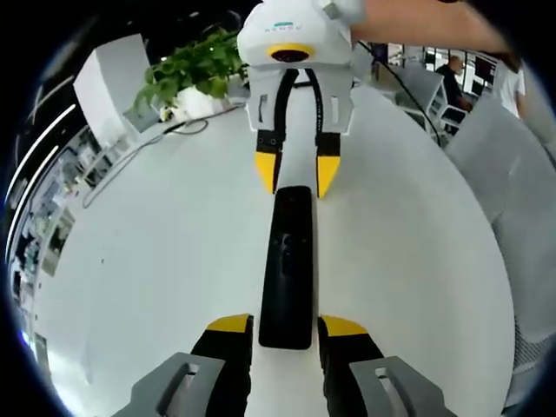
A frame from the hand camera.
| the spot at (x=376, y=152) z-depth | 0.23 m. |
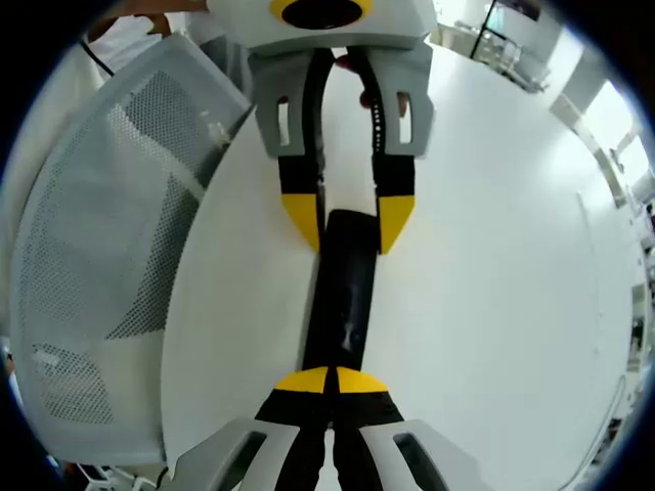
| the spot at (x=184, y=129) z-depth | 0.16 m. |
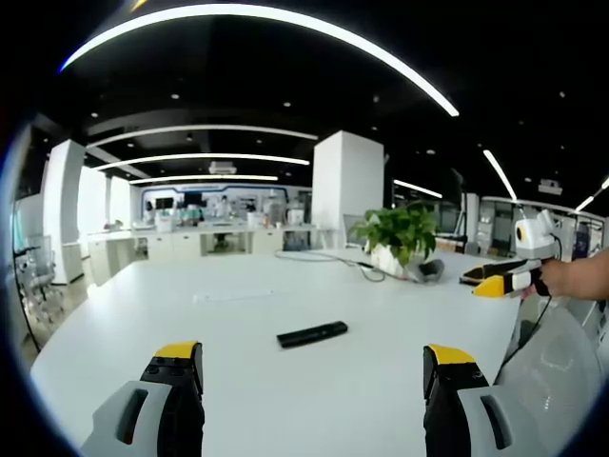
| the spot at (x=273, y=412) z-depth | 0.19 m. |
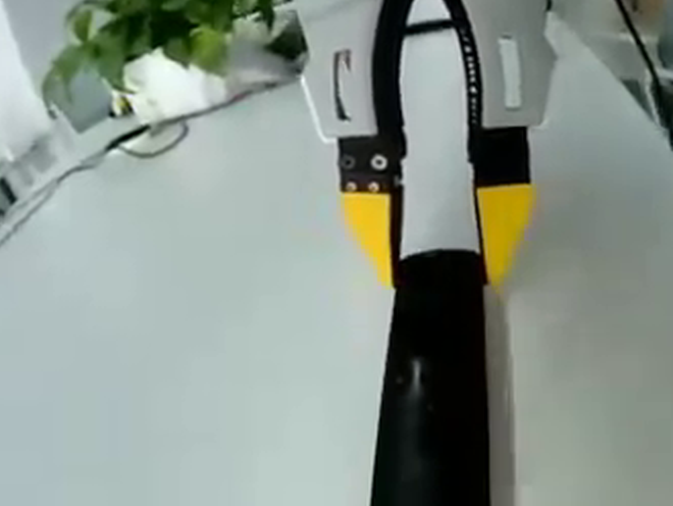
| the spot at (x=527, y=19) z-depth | 0.13 m. |
